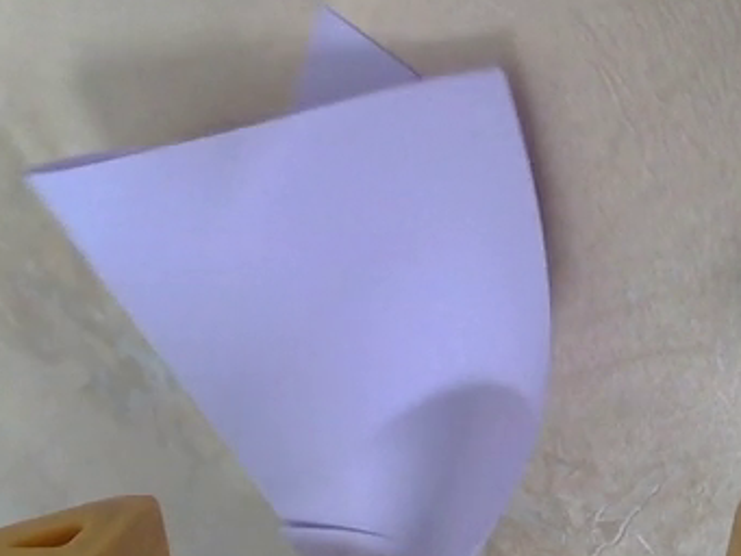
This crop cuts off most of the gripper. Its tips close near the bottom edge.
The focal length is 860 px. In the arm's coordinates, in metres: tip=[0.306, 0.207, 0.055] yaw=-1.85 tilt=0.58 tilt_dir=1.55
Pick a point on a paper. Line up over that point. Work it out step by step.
Paper: pixel (337, 266)
Spot straight below the gripper: (612, 313)
Offset right in the picture ≈ -0.050 m
Offset up in the picture ≈ -0.010 m, after correcting for the viewing angle (in raw pixels, the point is above the landing spot)
Picture right, in the arm's axes = (cos(yaw), sin(yaw)) = (cos(-1.85), sin(-1.85)) = (-0.276, -0.961)
Picture up, in the arm's axes = (-sin(yaw), cos(yaw)) = (0.961, -0.276)
Move = offset right · picture right + offset up · picture up = -0.050 · (-0.276, -0.961) + (-0.010) · (0.961, -0.276) = (0.004, 0.051) m
Goal = tip + move = (0.306, 0.207) + (0.004, 0.051) = (0.310, 0.258) m
Distance to move = √(0.004² + 0.051²) = 0.051 m
Already lined up (within 0.02 m)? 0.051 ≥ 0.02, so no
